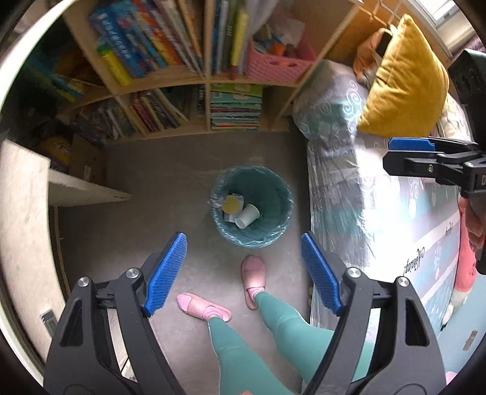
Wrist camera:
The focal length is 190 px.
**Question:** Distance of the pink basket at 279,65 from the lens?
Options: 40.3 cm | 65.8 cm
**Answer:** 40.3 cm

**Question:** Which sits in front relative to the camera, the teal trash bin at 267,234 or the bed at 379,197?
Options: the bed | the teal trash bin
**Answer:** the bed

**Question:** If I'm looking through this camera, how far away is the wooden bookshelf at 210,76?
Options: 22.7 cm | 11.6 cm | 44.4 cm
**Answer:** 44.4 cm

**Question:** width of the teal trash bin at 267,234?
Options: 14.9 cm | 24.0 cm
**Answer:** 24.0 cm

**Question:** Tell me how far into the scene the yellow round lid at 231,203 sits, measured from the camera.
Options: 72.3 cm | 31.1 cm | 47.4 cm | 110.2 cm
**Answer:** 72.3 cm

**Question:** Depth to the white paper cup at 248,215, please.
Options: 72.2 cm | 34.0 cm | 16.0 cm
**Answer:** 72.2 cm

